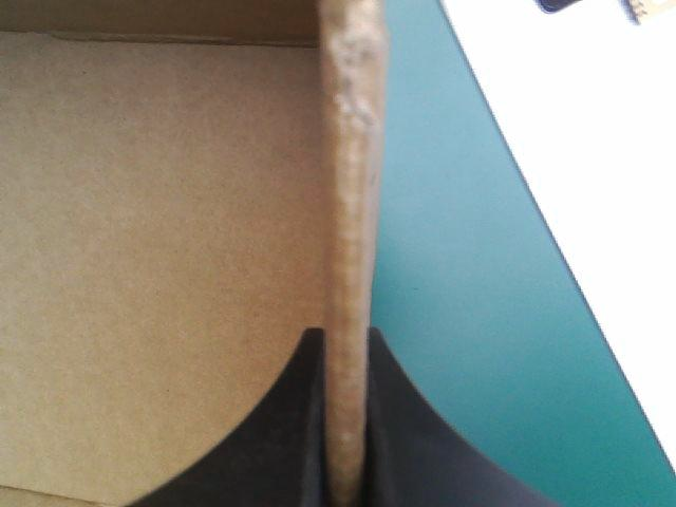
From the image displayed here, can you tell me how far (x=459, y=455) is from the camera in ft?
0.235

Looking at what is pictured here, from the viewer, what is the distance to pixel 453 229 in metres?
0.283

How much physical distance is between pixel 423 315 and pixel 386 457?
0.710 feet

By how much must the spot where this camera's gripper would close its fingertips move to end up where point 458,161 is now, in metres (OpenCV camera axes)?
(0.065, -0.069, 0.162)

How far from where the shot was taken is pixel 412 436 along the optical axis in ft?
0.251

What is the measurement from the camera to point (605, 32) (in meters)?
0.427

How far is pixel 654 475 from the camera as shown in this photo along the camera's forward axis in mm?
278

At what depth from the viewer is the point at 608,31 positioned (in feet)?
1.401

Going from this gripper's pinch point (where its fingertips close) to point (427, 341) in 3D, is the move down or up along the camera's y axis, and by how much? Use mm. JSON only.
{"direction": "down", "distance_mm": 29}

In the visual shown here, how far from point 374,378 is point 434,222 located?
0.197 meters

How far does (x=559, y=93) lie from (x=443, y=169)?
7.15 inches

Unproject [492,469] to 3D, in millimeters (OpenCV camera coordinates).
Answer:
(20, 31, 68)

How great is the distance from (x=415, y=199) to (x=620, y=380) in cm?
14.4

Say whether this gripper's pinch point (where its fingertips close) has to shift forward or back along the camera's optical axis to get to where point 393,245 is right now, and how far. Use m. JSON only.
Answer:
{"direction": "forward", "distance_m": 0.161}

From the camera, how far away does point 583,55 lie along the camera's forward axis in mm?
422

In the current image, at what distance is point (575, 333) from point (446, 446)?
0.235 m

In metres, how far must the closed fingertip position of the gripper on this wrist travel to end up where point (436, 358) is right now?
0.172

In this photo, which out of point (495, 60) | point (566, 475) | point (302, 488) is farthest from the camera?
point (495, 60)

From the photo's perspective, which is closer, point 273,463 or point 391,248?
point 273,463

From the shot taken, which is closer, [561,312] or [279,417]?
[279,417]

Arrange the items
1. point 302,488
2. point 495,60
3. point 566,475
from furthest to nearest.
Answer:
1. point 495,60
2. point 566,475
3. point 302,488

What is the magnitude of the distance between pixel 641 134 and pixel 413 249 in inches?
9.17

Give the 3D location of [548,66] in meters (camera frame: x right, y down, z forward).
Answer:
(0.165, -0.127, 0.409)

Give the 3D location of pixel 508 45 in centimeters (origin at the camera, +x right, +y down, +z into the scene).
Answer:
(13.1, -13.9, 40.0)

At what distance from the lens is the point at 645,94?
41.8 centimetres

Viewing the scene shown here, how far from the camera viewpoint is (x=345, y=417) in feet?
0.284

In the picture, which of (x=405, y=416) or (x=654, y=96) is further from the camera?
(x=654, y=96)
